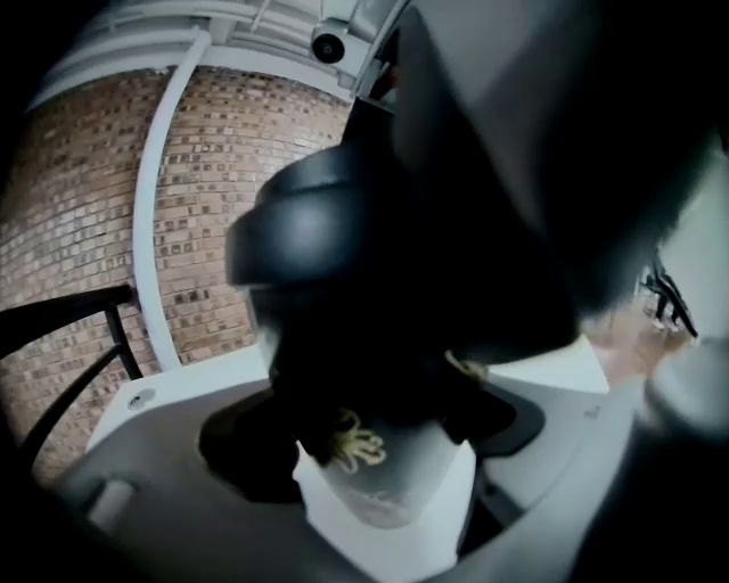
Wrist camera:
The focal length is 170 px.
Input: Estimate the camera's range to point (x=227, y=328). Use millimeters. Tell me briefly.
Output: Point (x=227, y=328) sits about 743 mm away.
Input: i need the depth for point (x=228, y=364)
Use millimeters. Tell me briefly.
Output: Maybe 259 mm.
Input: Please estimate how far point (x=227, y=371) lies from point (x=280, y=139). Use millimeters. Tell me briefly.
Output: Roughly 1250 mm in a straight line.
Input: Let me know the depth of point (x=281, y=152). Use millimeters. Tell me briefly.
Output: 818 mm or so.
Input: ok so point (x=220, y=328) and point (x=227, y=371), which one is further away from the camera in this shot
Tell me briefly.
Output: My answer is point (x=220, y=328).
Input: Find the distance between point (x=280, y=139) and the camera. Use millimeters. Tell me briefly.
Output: 791 mm.
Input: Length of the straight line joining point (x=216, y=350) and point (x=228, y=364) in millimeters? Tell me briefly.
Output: Around 717 mm, point to point.
